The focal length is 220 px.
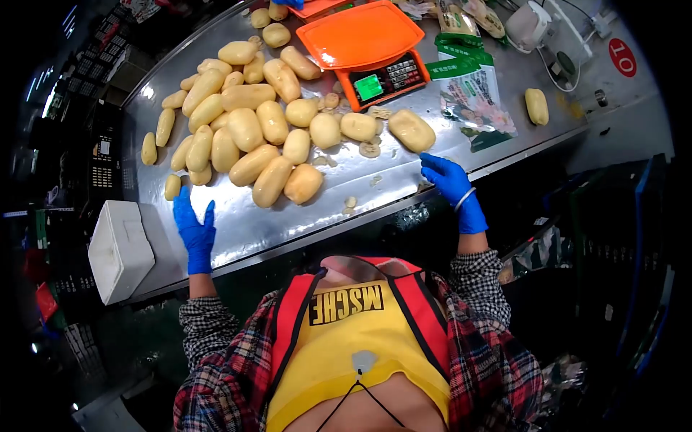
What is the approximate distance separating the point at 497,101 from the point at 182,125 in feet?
3.614

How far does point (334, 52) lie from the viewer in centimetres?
43.4

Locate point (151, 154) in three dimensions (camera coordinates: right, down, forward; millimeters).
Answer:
(-739, -232, 592)

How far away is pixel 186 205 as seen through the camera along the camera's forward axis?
391 mm

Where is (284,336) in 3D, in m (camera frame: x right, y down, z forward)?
(-0.056, 0.117, 0.184)

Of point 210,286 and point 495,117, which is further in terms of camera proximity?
point 495,117

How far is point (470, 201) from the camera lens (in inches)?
13.73

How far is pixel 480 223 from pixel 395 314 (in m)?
0.257

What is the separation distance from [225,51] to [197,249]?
0.604 metres

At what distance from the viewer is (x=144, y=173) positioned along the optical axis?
639 mm

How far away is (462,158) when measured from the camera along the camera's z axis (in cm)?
51.6

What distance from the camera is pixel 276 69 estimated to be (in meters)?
0.506

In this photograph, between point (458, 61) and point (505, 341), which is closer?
point (505, 341)

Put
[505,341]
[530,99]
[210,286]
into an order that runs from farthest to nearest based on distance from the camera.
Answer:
[530,99]
[210,286]
[505,341]

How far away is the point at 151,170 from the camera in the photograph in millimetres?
638

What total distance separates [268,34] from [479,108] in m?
0.711

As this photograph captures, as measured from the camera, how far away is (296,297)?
211 mm

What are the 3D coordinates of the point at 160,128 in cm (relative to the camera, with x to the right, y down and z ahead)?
(-68.3, -32.3, 57.2)

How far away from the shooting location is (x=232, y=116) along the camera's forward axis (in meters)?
0.462

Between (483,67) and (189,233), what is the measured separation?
3.055 feet

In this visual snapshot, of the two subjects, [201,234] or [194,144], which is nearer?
[201,234]

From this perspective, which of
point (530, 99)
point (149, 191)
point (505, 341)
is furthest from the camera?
point (149, 191)

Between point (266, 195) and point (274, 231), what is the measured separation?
0.377 feet
